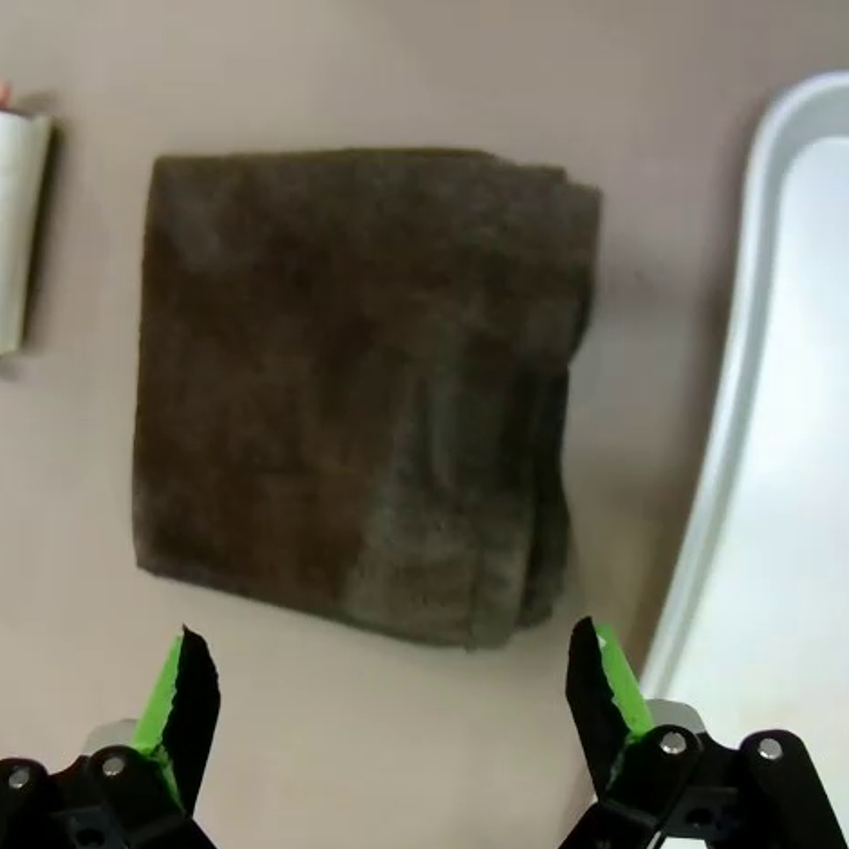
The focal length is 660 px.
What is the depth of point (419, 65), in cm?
20.4
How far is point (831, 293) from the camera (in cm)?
17.1
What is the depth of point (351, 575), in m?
0.226
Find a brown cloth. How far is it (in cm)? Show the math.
Position in the image: (362, 324)
Edges: (333, 616), (379, 150)
Apparent size = √((379 - 333)² + (616 - 150)²) = 468 px
True size ≈ 16.3 cm
Depth = focal length · true size / apparent size = 660 · 16.3 / 468 = 23.0 cm
